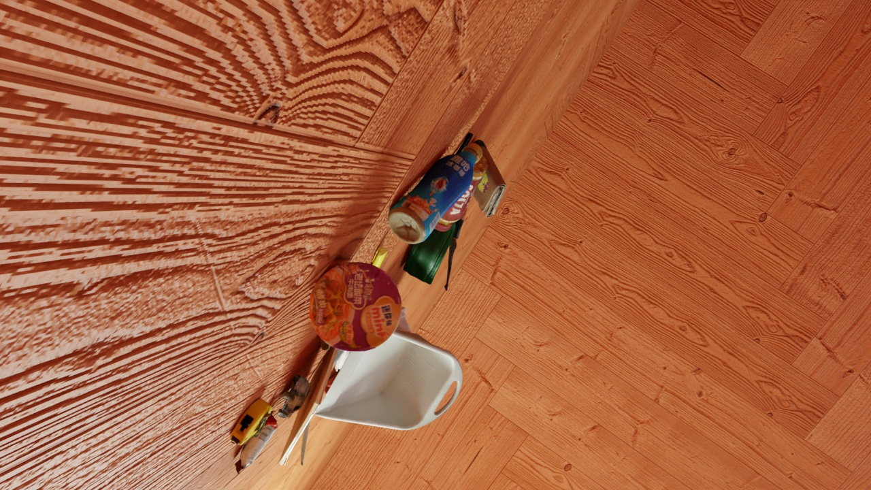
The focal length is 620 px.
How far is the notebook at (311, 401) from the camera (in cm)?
100.2
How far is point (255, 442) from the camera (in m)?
0.962
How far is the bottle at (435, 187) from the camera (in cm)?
93.0
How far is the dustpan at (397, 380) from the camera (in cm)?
126.2
